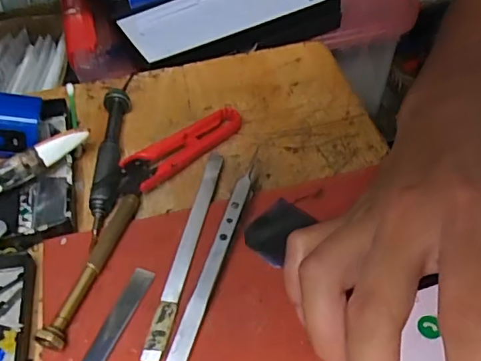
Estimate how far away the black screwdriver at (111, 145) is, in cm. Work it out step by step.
Opposite edges: (119, 88), (97, 236)
Actual size across the line of sight ≈ 9.3 cm
Size in the image = √((119 − 97)² + (236 − 88)²) = 150 px
Focal length ≈ 510 px
Distance from the camera = focal length × actual size / size in the image = 510 × 9.3 / 150 = 31.6 cm
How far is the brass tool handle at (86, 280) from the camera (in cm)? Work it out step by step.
Opposite edges: (139, 196), (46, 346)
Actual size across the line of sight ≈ 9.0 cm
Size in the image = √((139 − 46)² + (346 − 196)²) = 176 px
Distance from the camera = focal length × actual size / size in the image = 510 × 9.0 / 176 = 26.1 cm
